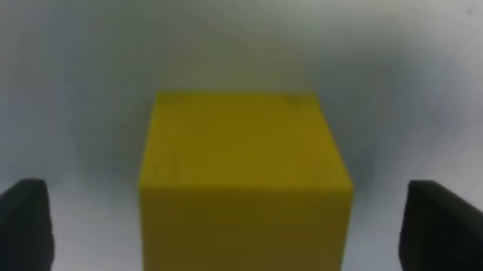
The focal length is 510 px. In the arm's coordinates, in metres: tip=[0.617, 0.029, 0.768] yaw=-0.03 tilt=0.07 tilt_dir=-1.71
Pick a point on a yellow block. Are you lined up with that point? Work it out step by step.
Yellow block: at (245, 182)
Spot straight below the gripper: (229, 199)
Offset right in the image: about 0.003 m
Offset up in the image: about 0.015 m
Image right, in the arm's axes = (cos(yaw), sin(yaw)) = (cos(-0.03), sin(-0.03)) = (1.000, -0.030)
Image up, in the arm's axes = (-sin(yaw), cos(yaw)) = (0.030, 1.000)
Move = offset right * image right + offset up * image up = 0.003 * (1.000, -0.030) + 0.015 * (0.030, 1.000) = (0.003, 0.015) m
Goal = tip + move = (0.617, 0.029) + (0.003, 0.015) = (0.620, 0.044) m
Distance to move = sqrt(0.003^2 + 0.015^2) = 0.015 m
Lined up (within 0.02 m)? 0.015 < 0.02, so yes
